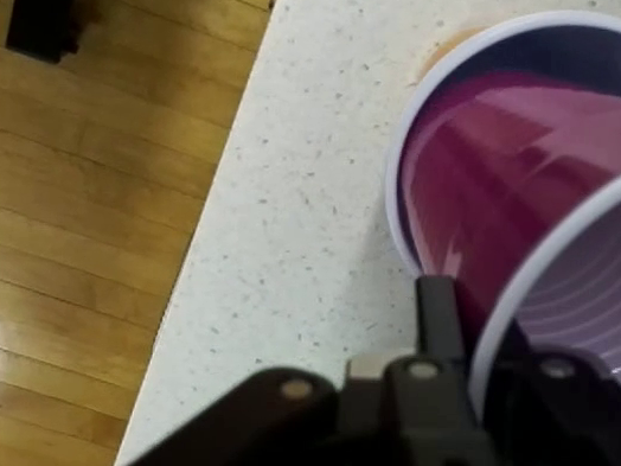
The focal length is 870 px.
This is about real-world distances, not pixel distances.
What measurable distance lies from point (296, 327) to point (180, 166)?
0.845 m

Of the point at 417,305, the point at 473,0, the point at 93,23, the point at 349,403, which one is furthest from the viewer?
the point at 93,23

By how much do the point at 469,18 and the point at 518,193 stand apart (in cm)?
20.7

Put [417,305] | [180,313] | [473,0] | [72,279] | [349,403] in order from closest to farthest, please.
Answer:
[349,403], [417,305], [473,0], [180,313], [72,279]

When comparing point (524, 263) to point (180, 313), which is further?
point (180, 313)

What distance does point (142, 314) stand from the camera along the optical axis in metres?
1.283

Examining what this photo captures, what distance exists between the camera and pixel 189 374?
39.8cm

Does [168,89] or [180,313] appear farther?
[168,89]

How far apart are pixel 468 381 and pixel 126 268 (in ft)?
3.804

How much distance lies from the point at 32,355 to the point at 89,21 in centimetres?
50.6

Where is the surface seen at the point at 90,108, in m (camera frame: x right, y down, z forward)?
(-0.298, -0.169, 1.175)

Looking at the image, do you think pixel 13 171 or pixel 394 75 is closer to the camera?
pixel 394 75

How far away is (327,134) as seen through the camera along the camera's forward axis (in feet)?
1.186

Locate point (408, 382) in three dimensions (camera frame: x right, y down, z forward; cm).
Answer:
(1.4, 2.2, 12.6)

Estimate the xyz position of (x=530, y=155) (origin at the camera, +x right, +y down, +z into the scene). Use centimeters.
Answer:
(4.2, -1.5, 16.7)

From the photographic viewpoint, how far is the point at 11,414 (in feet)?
4.383

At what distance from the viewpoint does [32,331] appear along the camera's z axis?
4.224ft

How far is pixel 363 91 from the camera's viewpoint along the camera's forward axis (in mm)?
356

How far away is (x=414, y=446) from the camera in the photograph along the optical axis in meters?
0.102

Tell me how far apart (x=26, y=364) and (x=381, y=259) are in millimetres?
1053

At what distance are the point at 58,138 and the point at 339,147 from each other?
35.58 inches

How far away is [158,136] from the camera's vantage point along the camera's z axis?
1.191 metres

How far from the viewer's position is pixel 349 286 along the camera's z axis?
1.261ft
